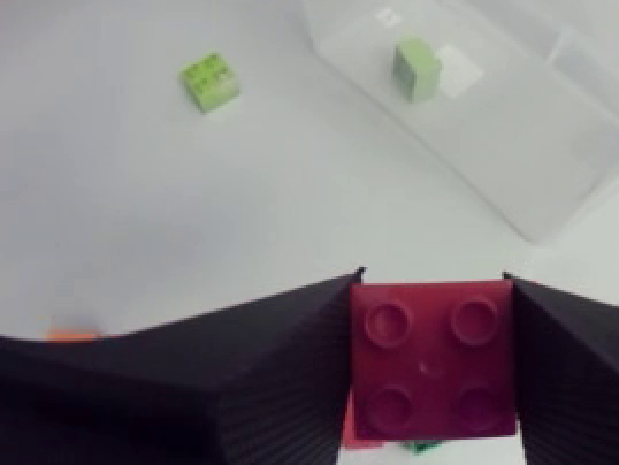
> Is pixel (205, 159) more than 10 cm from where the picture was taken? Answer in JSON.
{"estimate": true}
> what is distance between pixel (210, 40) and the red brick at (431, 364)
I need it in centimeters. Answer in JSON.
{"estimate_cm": 36.2}
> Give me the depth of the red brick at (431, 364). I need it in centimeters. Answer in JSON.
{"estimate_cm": 9.4}
